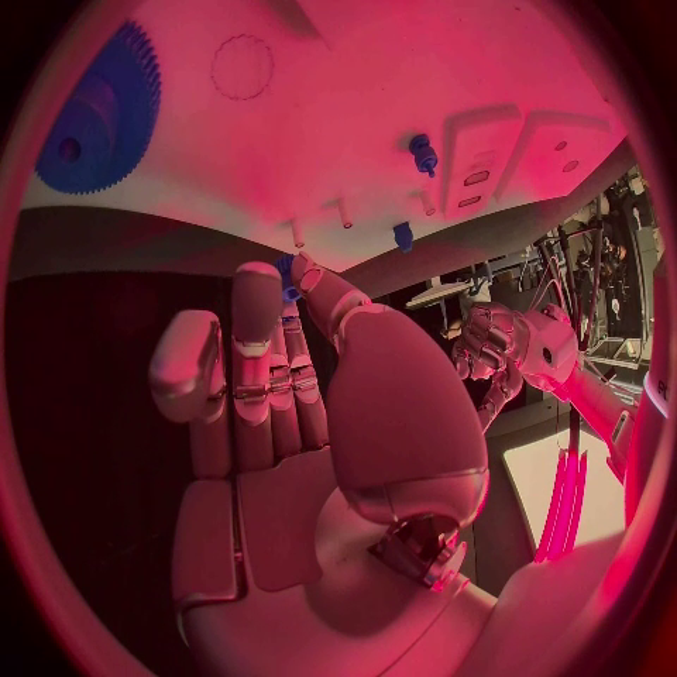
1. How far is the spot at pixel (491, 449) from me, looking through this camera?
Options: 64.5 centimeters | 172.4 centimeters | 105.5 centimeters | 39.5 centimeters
172.4 centimeters
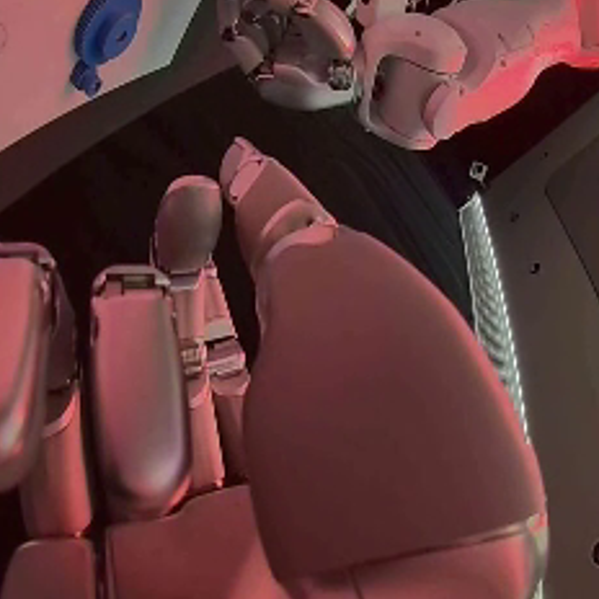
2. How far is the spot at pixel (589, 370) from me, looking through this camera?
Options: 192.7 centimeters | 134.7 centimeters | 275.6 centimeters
134.7 centimeters
